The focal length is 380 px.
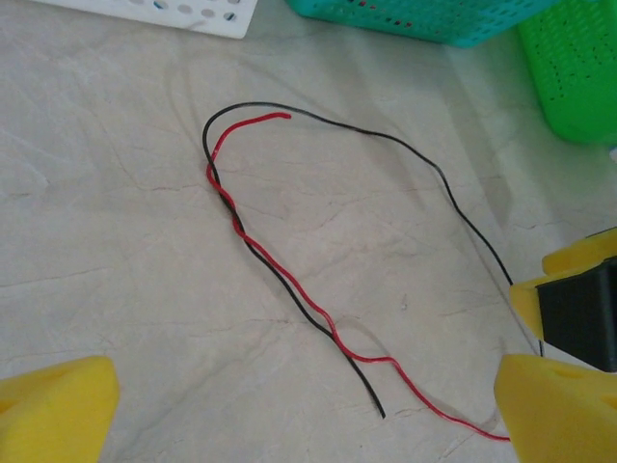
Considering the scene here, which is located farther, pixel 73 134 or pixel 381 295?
pixel 381 295

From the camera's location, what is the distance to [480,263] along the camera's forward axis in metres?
0.304

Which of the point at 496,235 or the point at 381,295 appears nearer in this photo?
the point at 381,295

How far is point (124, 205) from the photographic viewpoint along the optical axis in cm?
22.2

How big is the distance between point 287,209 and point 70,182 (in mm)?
131

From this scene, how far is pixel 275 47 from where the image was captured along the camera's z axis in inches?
11.42

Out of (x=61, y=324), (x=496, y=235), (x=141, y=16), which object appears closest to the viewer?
(x=61, y=324)

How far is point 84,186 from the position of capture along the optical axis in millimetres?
217

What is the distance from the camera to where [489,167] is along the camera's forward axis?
33.7cm

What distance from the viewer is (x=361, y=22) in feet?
1.029

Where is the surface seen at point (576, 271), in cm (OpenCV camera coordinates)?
(17.1, 2.4, 23.4)

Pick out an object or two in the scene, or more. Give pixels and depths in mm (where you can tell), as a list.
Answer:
- bench [116,242]: 216 mm
- red cable [254,121]

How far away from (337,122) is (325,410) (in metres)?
0.204

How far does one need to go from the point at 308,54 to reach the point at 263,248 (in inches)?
6.45

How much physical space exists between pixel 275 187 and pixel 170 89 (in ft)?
0.314

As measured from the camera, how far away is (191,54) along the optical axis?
0.865 feet

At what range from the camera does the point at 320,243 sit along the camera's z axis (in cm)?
26.0

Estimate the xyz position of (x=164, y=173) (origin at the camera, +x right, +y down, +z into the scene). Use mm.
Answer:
(-86, -37, 235)
